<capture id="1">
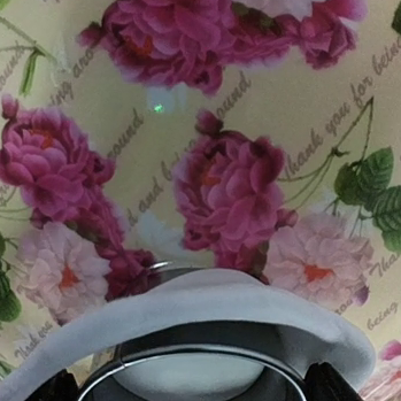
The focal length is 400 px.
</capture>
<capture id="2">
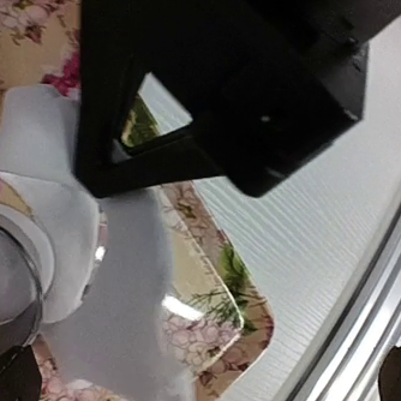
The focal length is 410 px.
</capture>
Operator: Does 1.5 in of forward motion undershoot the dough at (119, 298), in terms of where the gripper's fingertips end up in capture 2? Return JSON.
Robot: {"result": true}
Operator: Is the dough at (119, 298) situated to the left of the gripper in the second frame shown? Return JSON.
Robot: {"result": true}
